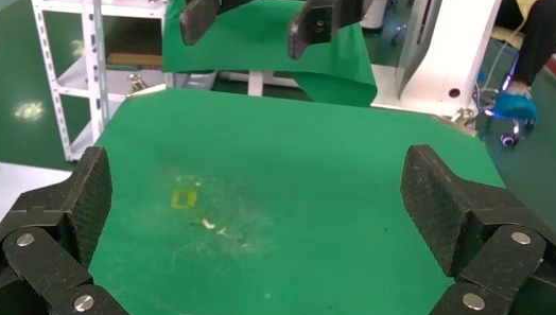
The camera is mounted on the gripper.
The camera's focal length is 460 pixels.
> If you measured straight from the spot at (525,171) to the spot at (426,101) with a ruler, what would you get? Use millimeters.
Around 628 millimeters
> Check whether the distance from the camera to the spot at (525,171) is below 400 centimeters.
Yes
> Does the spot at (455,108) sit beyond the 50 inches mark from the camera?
Yes
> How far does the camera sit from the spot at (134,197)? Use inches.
Around 22 inches
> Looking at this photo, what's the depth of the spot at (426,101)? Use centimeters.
Around 191 centimeters
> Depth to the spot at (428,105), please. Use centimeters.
Around 191 centimeters
